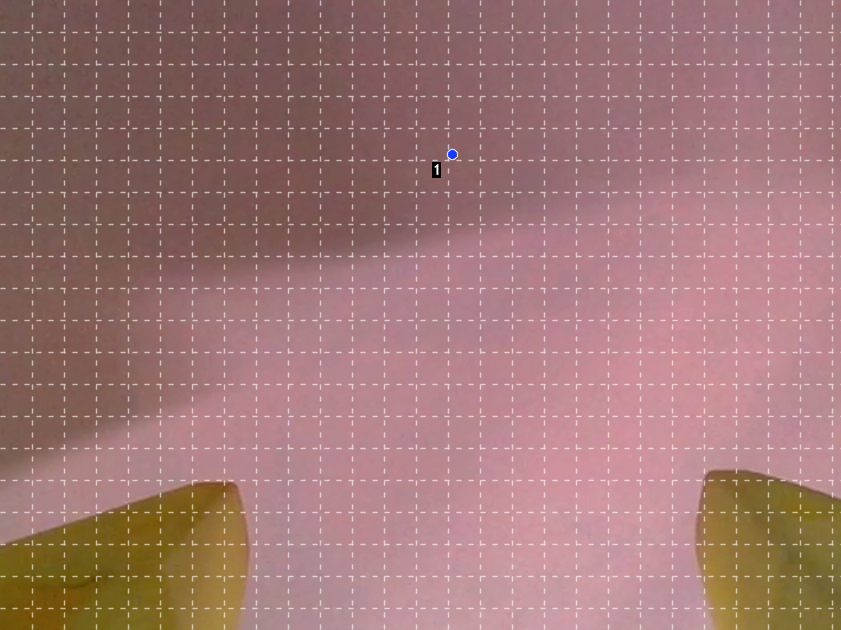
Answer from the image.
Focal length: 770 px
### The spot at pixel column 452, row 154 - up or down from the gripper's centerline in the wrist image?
Up

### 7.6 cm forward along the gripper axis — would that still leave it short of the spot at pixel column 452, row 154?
No

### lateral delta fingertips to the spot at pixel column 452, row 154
Left 0.3 cm

